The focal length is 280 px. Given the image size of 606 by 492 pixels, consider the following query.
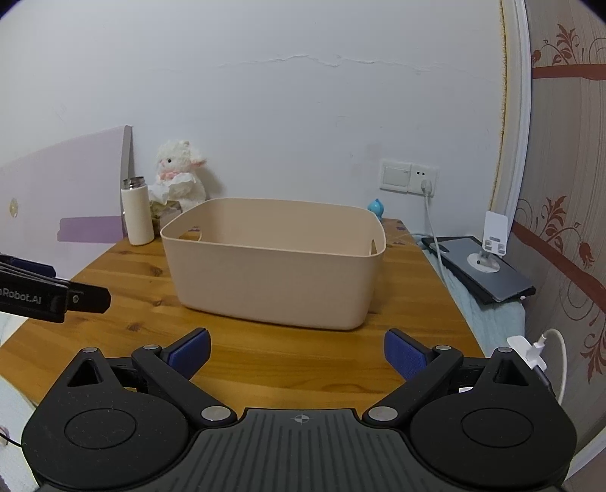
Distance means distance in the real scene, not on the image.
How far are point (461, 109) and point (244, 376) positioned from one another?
33.96 inches

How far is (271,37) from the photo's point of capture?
587mm

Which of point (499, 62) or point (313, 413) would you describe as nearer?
point (313, 413)

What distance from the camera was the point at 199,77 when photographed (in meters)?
0.645

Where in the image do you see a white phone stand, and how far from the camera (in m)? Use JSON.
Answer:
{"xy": [489, 261], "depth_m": 0.651}

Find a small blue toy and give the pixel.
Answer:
(376,208)

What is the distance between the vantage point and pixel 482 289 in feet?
1.857

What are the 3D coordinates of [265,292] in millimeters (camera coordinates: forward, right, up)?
(336, -46, -33)

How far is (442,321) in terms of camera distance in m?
0.389

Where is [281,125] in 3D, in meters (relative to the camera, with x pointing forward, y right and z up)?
(0.715, -0.060, 0.389)

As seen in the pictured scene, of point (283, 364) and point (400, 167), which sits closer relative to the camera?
point (283, 364)

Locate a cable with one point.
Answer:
[426, 186]

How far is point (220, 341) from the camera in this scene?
33.9cm

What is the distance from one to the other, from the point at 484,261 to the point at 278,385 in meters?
0.651

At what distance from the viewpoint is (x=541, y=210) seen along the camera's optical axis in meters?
0.584

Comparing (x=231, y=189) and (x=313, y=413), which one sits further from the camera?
(x=231, y=189)

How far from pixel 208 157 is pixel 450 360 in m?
0.839

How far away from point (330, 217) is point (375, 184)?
370mm

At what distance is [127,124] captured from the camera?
2.318 ft

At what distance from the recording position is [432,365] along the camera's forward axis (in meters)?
0.078
